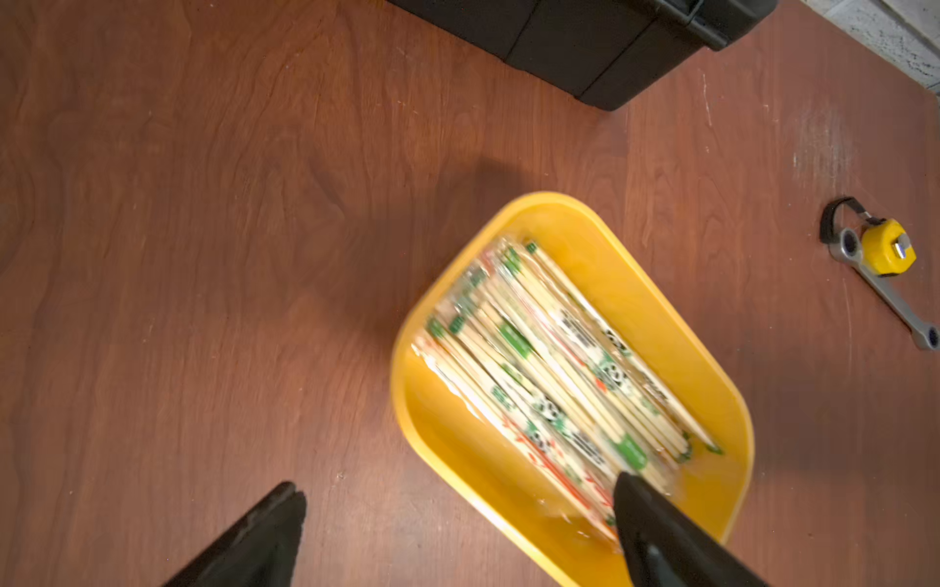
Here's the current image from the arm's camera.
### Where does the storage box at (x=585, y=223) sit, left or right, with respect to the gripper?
Right

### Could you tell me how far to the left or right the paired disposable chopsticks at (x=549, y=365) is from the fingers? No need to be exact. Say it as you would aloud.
Right by six centimetres

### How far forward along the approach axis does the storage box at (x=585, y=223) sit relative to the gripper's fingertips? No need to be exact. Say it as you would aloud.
Fourteen centimetres

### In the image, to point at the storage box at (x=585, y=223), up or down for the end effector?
Up

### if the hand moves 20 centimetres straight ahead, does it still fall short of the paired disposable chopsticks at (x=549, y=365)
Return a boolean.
False

